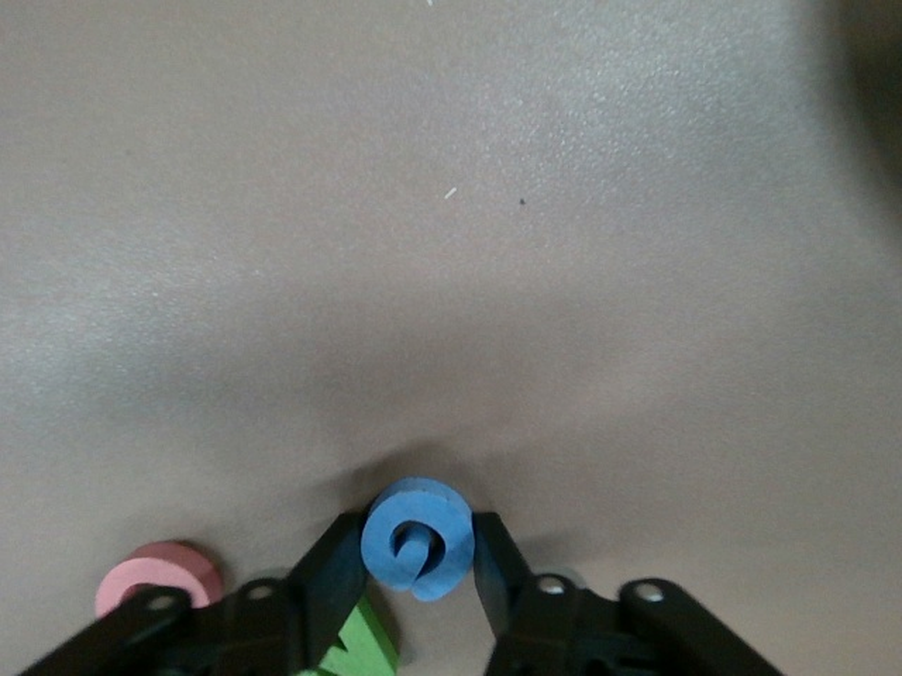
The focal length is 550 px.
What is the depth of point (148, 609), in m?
0.11
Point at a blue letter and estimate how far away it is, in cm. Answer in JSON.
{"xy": [416, 540], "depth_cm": 14.5}
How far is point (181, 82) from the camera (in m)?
0.13
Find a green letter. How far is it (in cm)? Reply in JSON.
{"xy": [360, 644], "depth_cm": 15.2}
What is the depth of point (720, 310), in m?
0.14
